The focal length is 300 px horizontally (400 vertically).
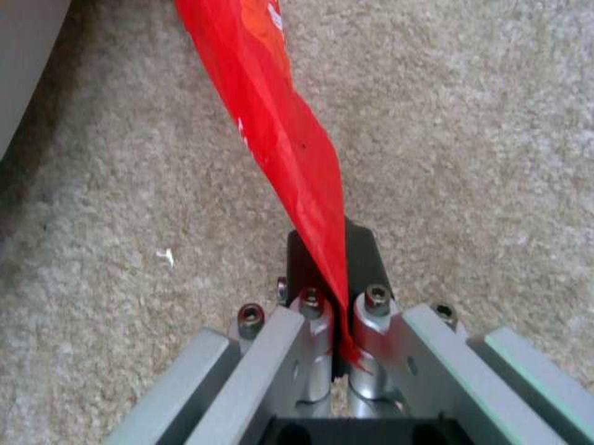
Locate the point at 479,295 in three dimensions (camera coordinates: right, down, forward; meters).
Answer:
(0.078, 0.023, 0.128)

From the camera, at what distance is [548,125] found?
14.1 centimetres

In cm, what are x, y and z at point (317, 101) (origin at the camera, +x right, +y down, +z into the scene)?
(1.0, -4.4, 14.4)

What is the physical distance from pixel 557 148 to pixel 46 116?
243 millimetres

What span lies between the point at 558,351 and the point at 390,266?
0.074 meters

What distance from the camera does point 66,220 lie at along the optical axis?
0.137 metres

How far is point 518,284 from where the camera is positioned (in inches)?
5.05

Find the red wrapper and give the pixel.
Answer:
(291,148)

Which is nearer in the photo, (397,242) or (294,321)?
(294,321)

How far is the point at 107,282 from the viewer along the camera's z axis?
131 mm

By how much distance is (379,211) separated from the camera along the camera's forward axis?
5.30 inches

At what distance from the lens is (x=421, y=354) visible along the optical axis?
7.3cm

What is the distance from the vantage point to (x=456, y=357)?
0.218 feet

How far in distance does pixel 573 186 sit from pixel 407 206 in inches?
2.99

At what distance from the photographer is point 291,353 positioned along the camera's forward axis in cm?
7.5

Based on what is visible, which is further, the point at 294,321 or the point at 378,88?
the point at 378,88

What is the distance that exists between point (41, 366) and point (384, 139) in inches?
6.53

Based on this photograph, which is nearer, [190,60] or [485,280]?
[485,280]
